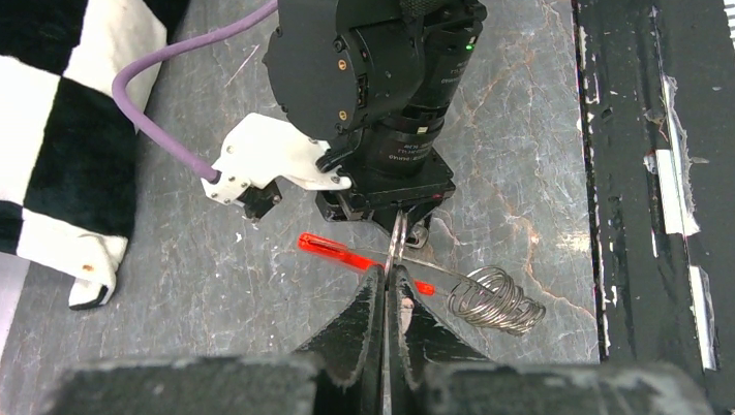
Find the distance between the point at 730,381 and the camera. Use cm.
Answer: The camera is 27.5 cm from the point at 730,381.
From the camera, how far is the point at 196,336? Use cm.
Answer: 47.1 cm.
How far are the point at 615,57 and the point at 196,336 from each other? Use cm.
Answer: ~48.5 cm
depth of the point at 209,9
Use cm.
Answer: The camera is 64.4 cm from the point at 209,9.
What is the direct line distance between the point at 686,157 and the point at 205,218? Use cm.
Answer: Best guess: 47.4 cm.
The point at 686,157 is how far from the camera? Use cm.
Answer: It's about 32.9 cm away.
Estimate how far from the lens the point at 149,291 is. Use cm.
Answer: It's 51.8 cm away.
